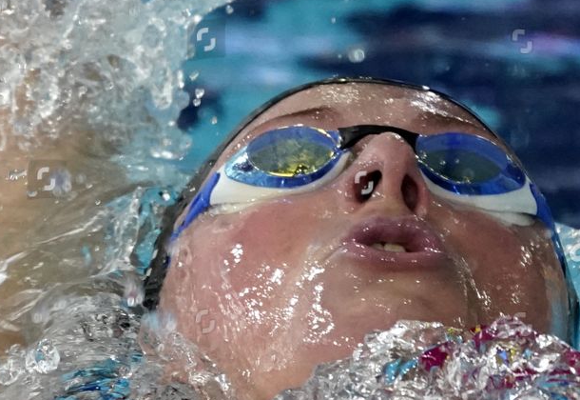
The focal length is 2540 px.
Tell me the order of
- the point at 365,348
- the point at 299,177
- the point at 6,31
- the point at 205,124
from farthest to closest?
the point at 205,124
the point at 6,31
the point at 299,177
the point at 365,348

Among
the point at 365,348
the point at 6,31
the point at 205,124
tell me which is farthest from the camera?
the point at 205,124

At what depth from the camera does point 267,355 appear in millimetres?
4237

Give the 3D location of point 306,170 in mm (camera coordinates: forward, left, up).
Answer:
(4728, -31, 54)

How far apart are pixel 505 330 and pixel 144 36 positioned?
233 centimetres

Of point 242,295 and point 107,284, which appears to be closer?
point 242,295

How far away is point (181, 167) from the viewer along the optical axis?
288 inches

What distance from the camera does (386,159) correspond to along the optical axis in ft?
15.2

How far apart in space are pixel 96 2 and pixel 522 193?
142 centimetres

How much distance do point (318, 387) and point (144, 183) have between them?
2.22 m

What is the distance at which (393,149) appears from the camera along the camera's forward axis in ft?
15.5

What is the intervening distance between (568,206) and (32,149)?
343 cm

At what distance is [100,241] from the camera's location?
5.62 metres

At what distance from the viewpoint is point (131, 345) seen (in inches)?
195

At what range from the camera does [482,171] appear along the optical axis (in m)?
4.88

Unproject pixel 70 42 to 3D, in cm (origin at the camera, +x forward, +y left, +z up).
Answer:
(580, 50, 36)

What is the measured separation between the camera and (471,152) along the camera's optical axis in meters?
4.90

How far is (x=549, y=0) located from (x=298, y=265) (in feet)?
14.5

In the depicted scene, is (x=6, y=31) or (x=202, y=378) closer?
(x=202, y=378)

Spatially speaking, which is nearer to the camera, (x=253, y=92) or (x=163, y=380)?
(x=163, y=380)

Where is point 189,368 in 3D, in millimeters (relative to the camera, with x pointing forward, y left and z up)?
(4572, 180, -301)

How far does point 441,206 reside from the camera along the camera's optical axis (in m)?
4.65

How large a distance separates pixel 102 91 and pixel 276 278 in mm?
1648
